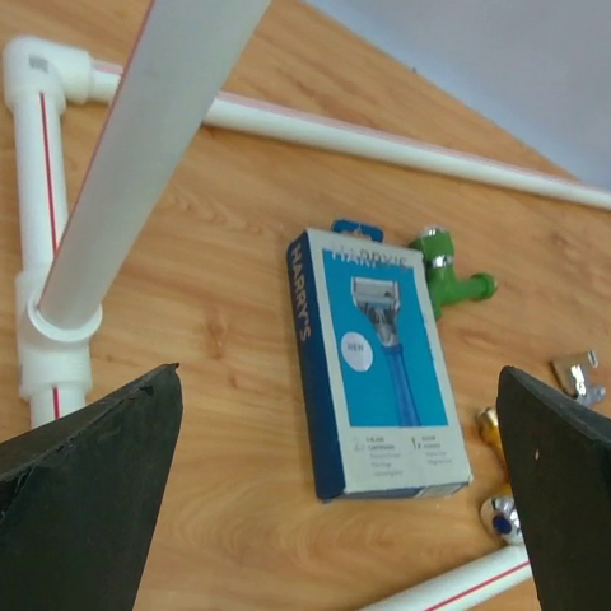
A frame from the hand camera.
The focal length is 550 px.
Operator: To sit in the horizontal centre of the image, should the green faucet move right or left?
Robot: Left
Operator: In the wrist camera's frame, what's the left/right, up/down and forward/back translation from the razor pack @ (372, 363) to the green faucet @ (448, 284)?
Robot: 0.073 meters to the right, 0.060 meters up, 0.099 meters forward
